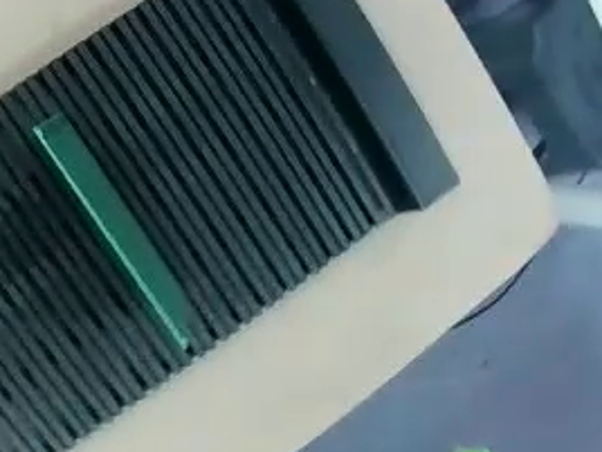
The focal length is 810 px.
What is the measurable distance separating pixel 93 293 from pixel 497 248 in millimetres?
262

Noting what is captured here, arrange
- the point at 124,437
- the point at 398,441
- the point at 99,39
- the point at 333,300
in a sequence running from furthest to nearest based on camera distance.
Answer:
the point at 398,441 > the point at 333,300 > the point at 124,437 > the point at 99,39

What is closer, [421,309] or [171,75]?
[171,75]

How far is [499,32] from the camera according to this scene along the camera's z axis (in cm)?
114.2

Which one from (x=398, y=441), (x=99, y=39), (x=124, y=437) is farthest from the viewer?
(x=398, y=441)

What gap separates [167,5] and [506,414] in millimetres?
1414

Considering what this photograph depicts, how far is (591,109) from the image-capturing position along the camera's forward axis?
3.660 feet

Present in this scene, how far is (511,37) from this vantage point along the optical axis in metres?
1.109

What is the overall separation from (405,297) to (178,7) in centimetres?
22.3

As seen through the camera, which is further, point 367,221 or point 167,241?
point 367,221

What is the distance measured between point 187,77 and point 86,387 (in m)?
0.175

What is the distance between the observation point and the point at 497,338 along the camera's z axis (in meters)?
1.597

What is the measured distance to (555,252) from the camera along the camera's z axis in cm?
162.4

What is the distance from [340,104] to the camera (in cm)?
44.1

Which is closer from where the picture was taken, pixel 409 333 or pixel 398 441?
pixel 409 333

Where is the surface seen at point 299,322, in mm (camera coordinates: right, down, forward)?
(0, 57, 475)

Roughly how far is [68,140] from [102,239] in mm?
55

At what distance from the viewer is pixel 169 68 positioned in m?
0.416

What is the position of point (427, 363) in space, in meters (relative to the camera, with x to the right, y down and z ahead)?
(0.250, 0.265, 1.546)

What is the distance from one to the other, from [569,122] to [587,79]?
2.85 inches

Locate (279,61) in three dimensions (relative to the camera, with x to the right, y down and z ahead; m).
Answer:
(-0.011, -0.090, 0.435)

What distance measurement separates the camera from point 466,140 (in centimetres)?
50.4

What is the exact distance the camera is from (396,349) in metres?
0.501
